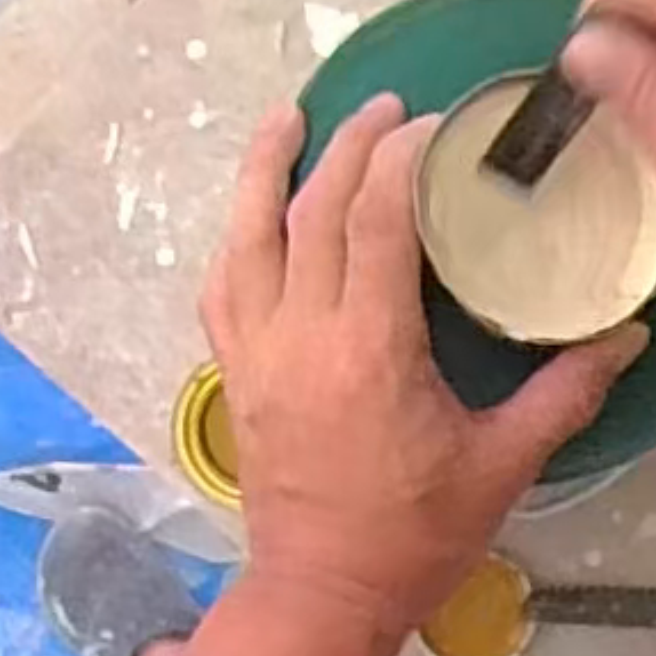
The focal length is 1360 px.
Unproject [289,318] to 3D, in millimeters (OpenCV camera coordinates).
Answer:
(-12, -3, 432)

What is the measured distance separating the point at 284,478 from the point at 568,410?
0.093 metres

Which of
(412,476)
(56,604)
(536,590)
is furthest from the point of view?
(56,604)

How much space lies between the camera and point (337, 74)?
46.6 cm

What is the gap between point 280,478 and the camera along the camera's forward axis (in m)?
0.426

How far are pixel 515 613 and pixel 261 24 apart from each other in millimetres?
313

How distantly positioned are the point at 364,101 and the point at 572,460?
0.139m

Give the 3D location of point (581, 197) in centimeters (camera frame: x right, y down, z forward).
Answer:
(8.4, -4.3, 44.7)

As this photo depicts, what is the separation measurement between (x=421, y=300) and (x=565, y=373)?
0.053m

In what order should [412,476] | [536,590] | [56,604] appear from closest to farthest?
[412,476] → [536,590] → [56,604]

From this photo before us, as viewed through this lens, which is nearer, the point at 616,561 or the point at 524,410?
the point at 524,410

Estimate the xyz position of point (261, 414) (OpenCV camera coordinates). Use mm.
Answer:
(-21, 28, 439)

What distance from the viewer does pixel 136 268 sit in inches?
26.62

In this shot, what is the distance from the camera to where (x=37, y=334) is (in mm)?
671

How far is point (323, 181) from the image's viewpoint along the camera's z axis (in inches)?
17.28

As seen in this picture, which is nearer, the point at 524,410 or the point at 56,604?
the point at 524,410

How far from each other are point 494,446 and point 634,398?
0.058m

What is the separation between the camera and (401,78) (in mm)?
468

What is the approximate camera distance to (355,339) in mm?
416

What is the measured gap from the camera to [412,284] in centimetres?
41.8

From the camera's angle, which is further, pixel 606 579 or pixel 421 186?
pixel 606 579

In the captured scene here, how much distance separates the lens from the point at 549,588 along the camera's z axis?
2.098 feet

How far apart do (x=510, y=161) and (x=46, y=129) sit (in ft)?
1.063
